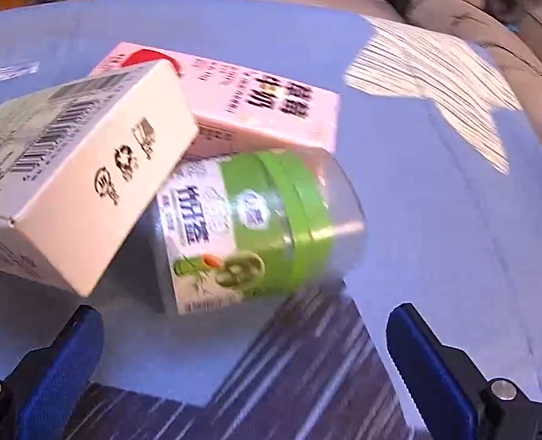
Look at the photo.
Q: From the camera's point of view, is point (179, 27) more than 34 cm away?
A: nope
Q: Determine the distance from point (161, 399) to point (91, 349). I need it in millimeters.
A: Close to 38 mm.
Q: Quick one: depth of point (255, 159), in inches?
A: The camera is 5.1 in from point (255, 159).
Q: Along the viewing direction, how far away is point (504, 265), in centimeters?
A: I'd say 18.6 cm.
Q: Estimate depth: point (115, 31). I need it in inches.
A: Maybe 9.1 in.
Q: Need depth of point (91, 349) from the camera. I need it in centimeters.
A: About 9.3 cm.
